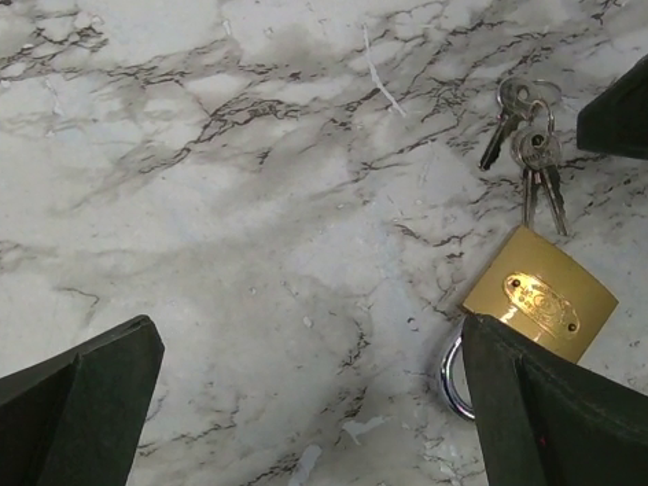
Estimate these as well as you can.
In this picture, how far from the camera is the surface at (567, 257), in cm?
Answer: approximately 19.6 cm
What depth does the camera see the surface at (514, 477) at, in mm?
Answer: approximately 107 mm
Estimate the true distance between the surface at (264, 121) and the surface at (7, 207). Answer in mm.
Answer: approximately 104 mm
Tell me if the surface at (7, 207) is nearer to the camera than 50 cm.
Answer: yep
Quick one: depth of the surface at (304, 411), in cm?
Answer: approximately 20.0 cm
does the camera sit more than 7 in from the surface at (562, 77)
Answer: yep
